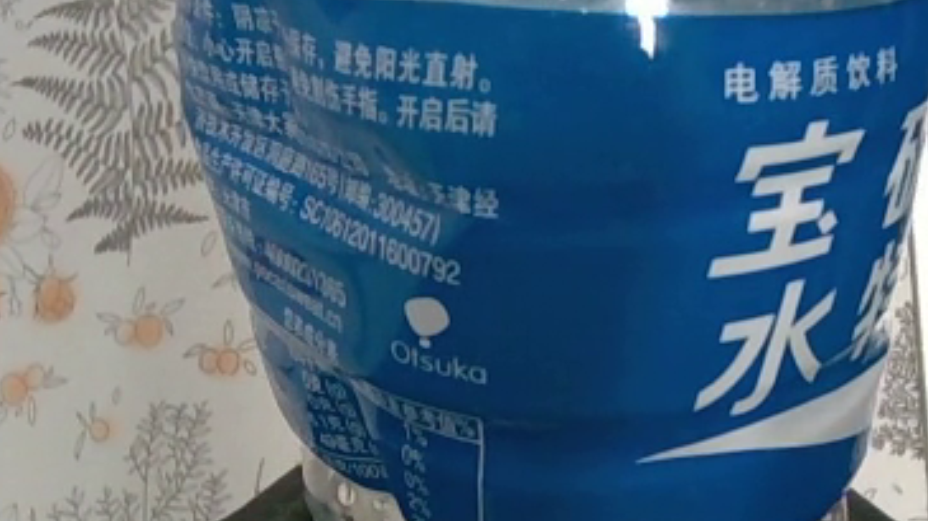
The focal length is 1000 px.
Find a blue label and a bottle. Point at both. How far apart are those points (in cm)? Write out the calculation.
Blue label: at (568, 260), depth ≈ 6.3 cm
Bottle: at (558, 29), depth ≈ 5.7 cm
Difference across the image ≈ 1.3 cm
Depth difference = 6.3 - 5.7 = 0.6 cm
Distance = √(difference across the image² + depth difference²) = √(1.3² + 0.6²) = 1.4 cm
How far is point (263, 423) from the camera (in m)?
0.377
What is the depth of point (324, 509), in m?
0.109
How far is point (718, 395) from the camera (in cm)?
6.9
